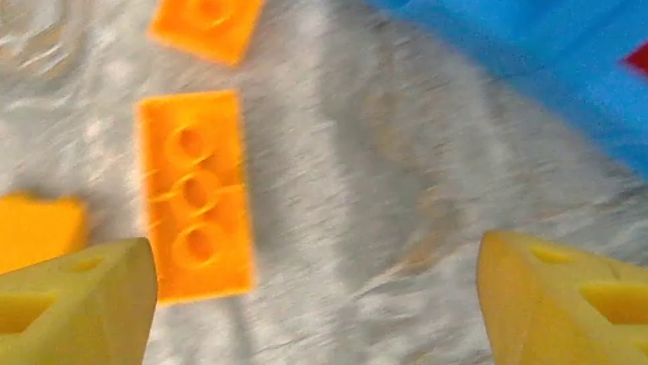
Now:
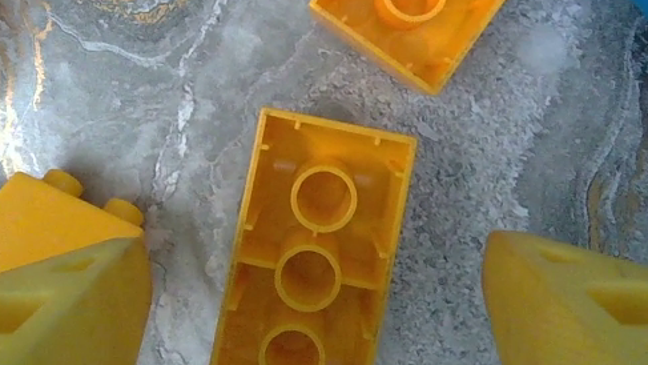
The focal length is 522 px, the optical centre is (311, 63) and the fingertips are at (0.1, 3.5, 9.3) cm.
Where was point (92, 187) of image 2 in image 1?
[39, 197]
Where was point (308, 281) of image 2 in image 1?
[195, 199]
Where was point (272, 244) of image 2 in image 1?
[167, 184]
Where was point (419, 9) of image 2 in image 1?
[218, 17]
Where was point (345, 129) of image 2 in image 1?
[190, 97]
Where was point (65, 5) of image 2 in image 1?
out of view
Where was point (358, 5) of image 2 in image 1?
[181, 26]
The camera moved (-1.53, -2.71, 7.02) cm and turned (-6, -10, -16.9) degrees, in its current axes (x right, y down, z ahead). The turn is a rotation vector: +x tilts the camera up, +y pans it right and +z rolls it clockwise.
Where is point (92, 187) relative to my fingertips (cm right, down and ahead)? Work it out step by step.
Match in image 1: (39, 197)
Lens distortion: small
Corrected for the turn = (39, 197) rotated by (6, 10, 16.9) degrees = (131, 69)
Disparity in y = 69 − 187 = -118 px
Pixels from centre = 69 − 63 = 6 px
Depth = (focal length × move down − pixels from centre × move ahead) ÷ disparity = (522 × (-2.71) − 6 × 7.02) ÷ (-118) = (-1414.62 − 42.12) ÷ (-118) = -1456.74 ÷ (-118) = 12.3 cm
Right of the camera = (x − centre x) × depth ÷ focal length = (92 − 311) × 12.3 ÷ 522 = -5.2 cm
Down from the camera = (y − centre y) × depth ÷ focal length = (187 − 63) × 12.3 ÷ 522 = 2.9 cm
From the fingertips = (right, down, depth) − fingertips = (-5.2, 2.9, 12.3) − (0.1, 3.5, 9.3) = (-5.3, -0.6, 3.0) cm
Between the fingers? no
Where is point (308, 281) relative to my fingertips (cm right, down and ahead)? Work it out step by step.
Match in image 1: (195, 199)
Lens distortion: small
Corrected for the turn = (195, 199) rotated by (6, 10, 16.9) degrees = (263, 115)
Disparity in y = 115 − 281 = -166 px
Pixels from centre = 115 − 63 = 52 px
Depth = (focal length × move down − pixels from centre × move ahead) ÷ disparity = (522 × (-2.71) − 52 × 7.02) ÷ (-166) = (-1414.62 − 365.04) ÷ (-166) = -1779.66 ÷ (-166) = 10.7 cm
Right of the camera = (x − centre x) × depth ÷ focal length = (308 − 311) × 10.7 ÷ 522 = -0.1 cm
Down from the camera = (y − centre y) × depth ÷ focal length = (281 − 63) × 10.7 ÷ 522 = 4.5 cm
From the fingertips = (right, down, depth) − fingertips = (-0.1, 4.5, 10.7) − (0.1, 3.5, 9.3) = (-0.2, 1.0, 1.4) cm
Between the fingers? maybe
